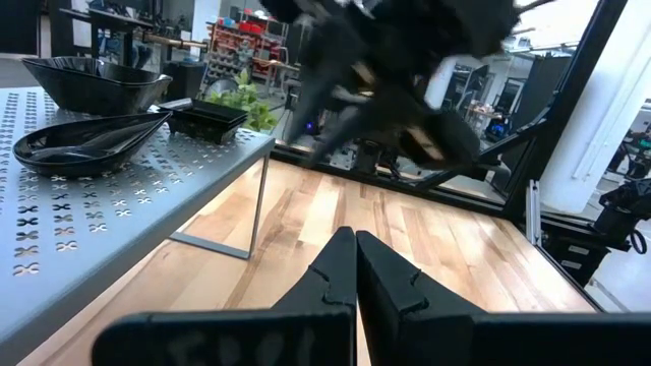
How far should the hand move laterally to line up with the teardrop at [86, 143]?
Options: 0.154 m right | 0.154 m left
0.154 m left
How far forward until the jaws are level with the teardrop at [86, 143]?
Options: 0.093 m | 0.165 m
0.093 m
